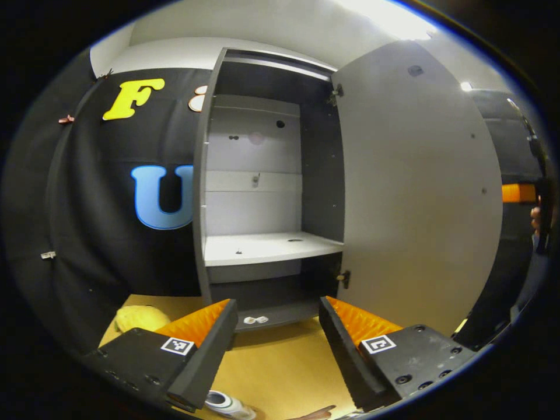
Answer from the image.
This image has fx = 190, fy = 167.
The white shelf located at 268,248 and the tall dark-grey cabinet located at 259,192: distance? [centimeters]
27.7
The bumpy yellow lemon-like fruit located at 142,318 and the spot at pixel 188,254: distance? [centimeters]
40.6
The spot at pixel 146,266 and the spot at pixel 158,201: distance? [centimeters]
33.5
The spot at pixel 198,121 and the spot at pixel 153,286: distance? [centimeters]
89.5
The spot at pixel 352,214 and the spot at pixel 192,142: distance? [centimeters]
72.5
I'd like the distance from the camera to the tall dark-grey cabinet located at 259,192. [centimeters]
65.5
